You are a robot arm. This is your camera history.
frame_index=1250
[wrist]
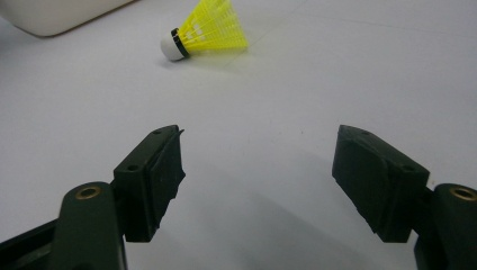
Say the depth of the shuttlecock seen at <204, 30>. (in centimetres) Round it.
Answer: 22
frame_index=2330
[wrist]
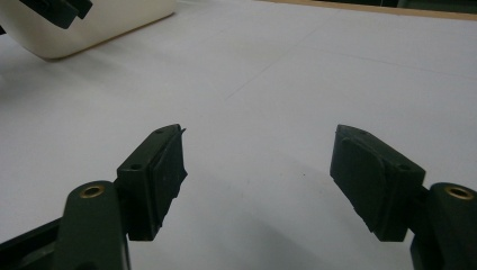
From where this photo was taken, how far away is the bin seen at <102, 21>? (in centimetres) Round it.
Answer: 35
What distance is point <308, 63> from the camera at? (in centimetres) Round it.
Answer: 26
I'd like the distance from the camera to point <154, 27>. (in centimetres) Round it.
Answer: 40
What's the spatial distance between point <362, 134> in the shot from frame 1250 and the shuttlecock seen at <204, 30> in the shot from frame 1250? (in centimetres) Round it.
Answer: 18
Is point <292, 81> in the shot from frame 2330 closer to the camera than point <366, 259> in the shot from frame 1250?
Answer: no
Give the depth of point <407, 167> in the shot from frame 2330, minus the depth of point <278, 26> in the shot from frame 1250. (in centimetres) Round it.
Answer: -20
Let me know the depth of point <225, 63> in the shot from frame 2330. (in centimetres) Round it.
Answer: 28
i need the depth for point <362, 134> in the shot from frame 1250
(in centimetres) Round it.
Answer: 9
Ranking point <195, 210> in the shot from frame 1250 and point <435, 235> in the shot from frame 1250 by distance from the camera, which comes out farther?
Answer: point <195, 210> in the shot from frame 1250
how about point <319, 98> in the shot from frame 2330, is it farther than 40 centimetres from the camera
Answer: no
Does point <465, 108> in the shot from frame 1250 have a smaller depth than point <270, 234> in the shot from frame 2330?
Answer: no
